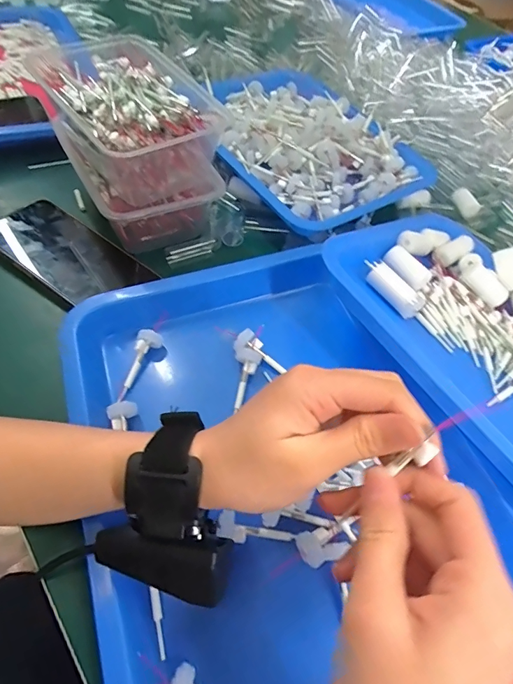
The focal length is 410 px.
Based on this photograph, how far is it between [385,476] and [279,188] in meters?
0.345

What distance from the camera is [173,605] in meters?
0.251

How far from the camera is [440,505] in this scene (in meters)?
0.175

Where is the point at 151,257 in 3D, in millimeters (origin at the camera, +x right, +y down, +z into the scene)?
(-104, -84, 411)

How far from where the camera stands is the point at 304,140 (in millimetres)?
472

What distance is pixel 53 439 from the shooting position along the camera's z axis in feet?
0.750

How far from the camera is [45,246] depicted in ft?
1.269

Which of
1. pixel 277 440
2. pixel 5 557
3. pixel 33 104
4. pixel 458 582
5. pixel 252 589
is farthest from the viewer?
pixel 33 104

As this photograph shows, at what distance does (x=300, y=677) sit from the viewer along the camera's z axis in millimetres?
234

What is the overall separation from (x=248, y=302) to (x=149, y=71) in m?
0.246

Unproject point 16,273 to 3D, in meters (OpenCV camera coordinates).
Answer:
(-0.220, -0.063, 0.378)

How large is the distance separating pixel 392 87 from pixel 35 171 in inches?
20.05

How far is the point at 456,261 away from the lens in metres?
0.403

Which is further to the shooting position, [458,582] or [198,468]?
[198,468]

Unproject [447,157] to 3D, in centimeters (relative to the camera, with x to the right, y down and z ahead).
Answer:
(26.4, -25.5, 57.1)

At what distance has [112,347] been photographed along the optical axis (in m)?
0.345

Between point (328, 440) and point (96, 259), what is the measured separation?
0.296 m

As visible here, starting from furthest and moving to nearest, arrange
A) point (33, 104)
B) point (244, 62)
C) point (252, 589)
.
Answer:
point (244, 62), point (33, 104), point (252, 589)

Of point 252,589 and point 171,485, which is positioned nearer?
point 171,485

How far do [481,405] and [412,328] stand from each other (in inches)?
3.09

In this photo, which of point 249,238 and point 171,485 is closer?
point 171,485

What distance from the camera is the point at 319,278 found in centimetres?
38.6

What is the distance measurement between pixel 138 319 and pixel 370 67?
1.765 feet
